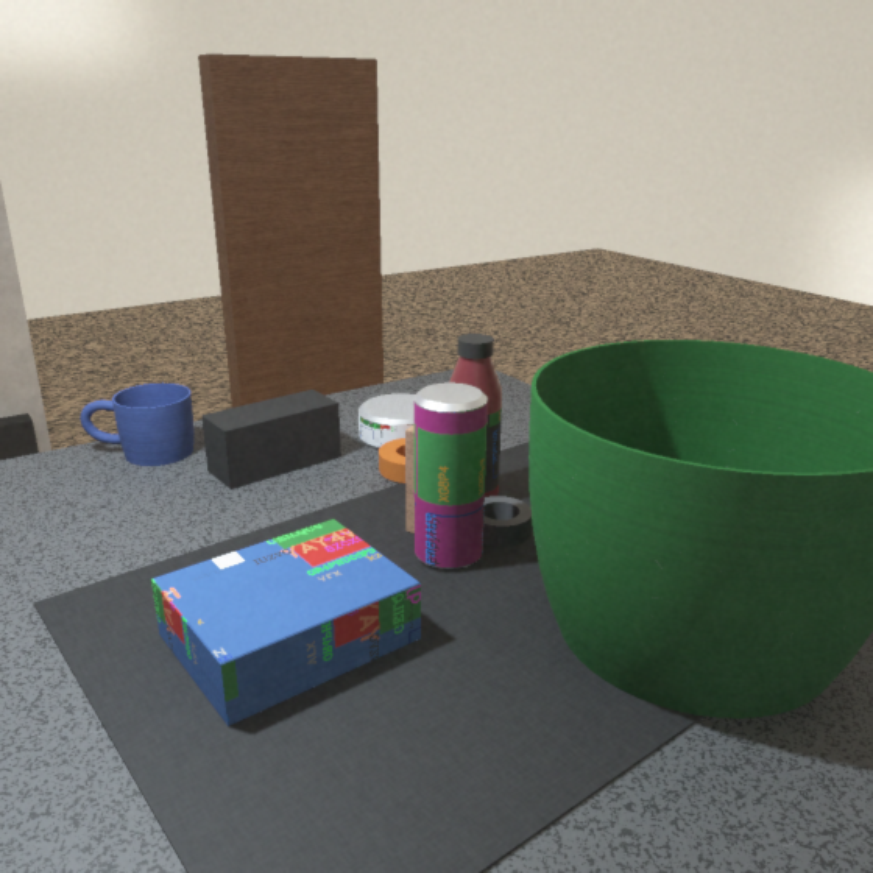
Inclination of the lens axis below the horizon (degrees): 23
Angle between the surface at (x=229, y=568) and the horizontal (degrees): 0
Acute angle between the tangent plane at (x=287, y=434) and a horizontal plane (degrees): 90
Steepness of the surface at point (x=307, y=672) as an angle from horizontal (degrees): 90
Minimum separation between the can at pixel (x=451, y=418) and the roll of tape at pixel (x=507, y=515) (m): 0.005
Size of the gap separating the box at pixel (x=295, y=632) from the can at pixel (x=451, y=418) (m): 0.055
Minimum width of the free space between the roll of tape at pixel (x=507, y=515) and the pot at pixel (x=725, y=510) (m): 0.052
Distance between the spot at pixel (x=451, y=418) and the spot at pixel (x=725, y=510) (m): 0.220
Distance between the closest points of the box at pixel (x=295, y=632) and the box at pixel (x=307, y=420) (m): 0.179
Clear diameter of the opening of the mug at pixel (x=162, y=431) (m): 0.070
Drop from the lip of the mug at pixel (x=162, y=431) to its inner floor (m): 0.053
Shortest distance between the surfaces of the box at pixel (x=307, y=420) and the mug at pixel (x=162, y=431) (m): 0.039
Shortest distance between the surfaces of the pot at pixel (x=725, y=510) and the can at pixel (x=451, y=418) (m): 0.045
